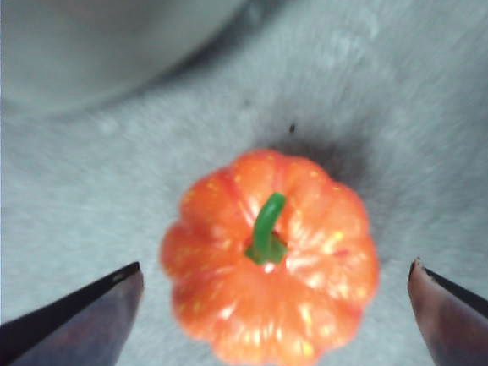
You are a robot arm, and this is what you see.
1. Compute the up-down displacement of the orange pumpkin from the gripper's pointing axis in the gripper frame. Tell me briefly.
Target offset 0.8cm up.
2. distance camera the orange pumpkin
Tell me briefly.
The depth is 12.5cm.
